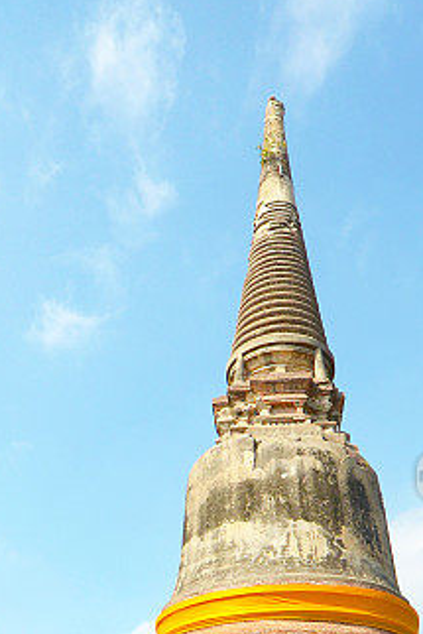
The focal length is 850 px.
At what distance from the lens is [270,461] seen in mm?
19897

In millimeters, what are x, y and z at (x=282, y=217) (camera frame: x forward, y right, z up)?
(28585, 2270, 3017)

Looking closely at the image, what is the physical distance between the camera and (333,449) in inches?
798

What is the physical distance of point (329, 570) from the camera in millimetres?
17733

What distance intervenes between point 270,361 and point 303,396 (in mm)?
1648

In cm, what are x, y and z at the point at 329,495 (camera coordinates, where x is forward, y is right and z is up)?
(1926, 272, -411)

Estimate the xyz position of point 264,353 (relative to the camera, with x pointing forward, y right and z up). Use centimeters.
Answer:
(2402, 148, -110)

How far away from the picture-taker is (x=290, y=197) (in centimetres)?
2980

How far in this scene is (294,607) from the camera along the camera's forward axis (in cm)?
1681

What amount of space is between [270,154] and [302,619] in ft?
62.4

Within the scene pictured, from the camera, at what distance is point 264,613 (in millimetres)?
16827

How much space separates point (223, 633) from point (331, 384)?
8.47 meters

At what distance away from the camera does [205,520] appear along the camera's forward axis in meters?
19.7

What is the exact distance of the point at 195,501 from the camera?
805 inches

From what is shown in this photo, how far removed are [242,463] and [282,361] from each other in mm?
4516

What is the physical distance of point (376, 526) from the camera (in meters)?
19.7
